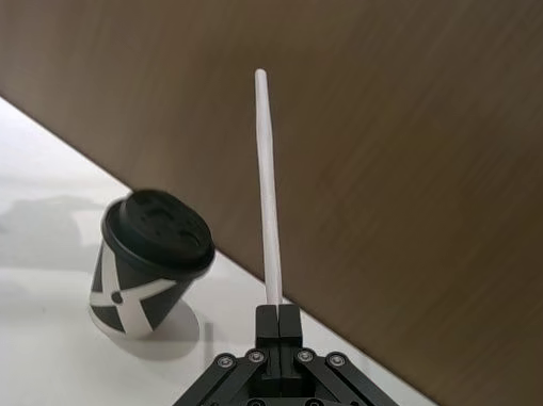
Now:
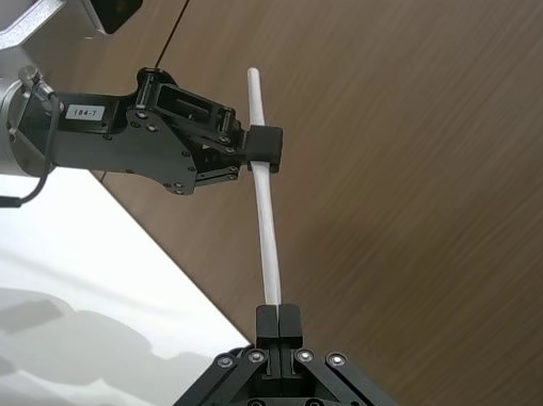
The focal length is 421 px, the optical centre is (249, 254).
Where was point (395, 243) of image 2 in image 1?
[292, 52]
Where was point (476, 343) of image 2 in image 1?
[388, 153]
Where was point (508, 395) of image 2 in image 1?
[422, 203]
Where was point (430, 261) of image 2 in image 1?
[333, 67]
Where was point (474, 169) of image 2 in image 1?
out of view
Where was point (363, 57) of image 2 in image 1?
out of view
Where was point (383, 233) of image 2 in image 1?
[277, 42]
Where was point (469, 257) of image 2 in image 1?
[375, 53]
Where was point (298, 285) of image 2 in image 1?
[191, 126]
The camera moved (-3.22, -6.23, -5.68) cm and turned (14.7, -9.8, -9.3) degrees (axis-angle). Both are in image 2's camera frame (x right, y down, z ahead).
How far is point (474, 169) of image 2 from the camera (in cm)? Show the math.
Match in image 1: out of view, so can't triangulate
Depth ≈ 43.9 cm
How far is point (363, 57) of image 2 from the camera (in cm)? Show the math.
Match in image 1: out of view, so can't triangulate
Depth ≈ 49.6 cm
